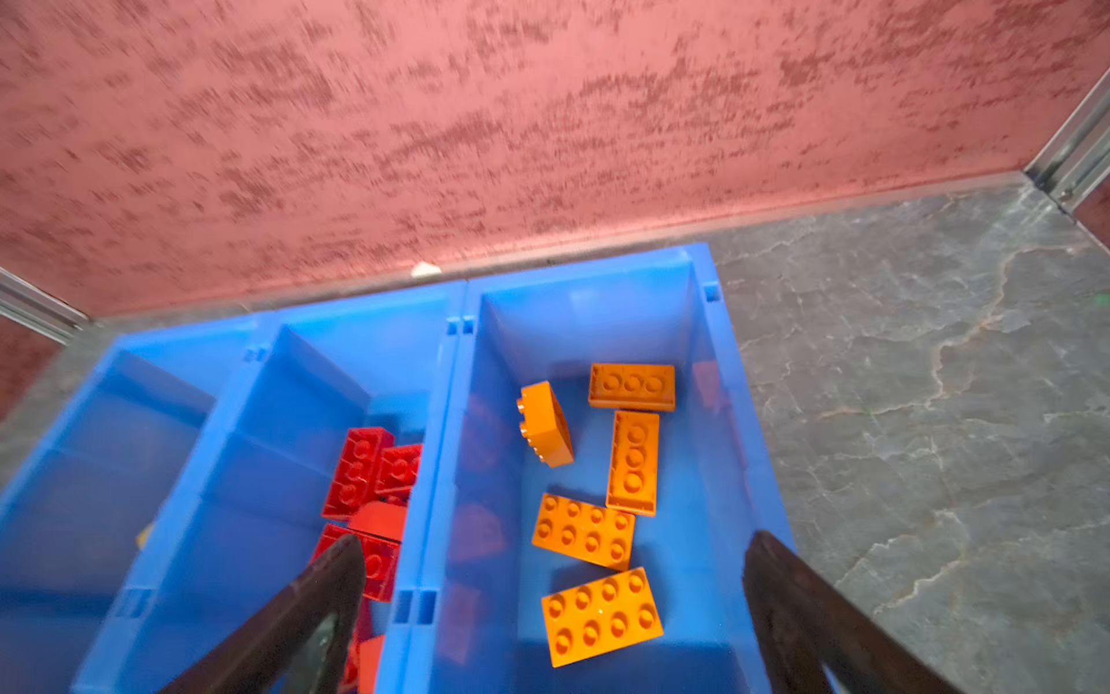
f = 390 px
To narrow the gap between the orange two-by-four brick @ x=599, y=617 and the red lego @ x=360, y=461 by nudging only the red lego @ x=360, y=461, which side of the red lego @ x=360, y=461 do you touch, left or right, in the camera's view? left
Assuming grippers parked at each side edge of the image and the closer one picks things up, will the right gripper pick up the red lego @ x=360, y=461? no
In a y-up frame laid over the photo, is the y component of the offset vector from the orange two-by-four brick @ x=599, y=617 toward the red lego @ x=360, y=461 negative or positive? positive
